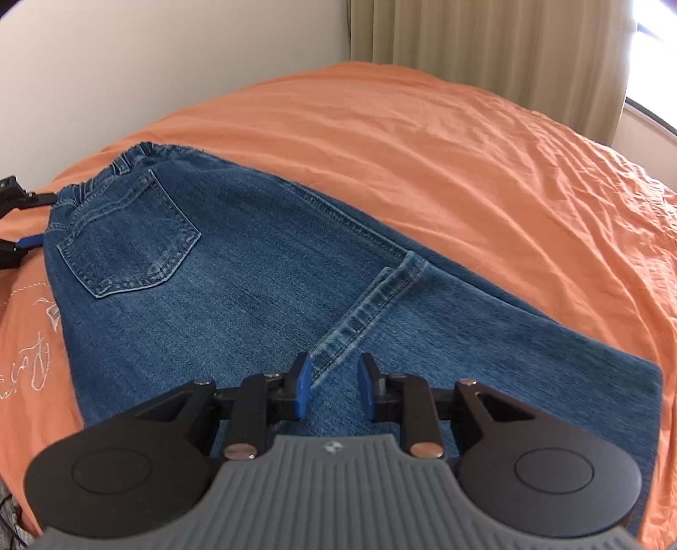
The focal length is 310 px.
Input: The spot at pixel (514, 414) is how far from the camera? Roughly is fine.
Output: about 7 centimeters
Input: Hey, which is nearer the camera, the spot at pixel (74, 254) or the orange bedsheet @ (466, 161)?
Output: the spot at pixel (74, 254)
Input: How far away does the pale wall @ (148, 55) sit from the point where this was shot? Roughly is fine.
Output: about 66 centimeters
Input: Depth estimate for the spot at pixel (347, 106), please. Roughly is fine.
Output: about 49 centimeters
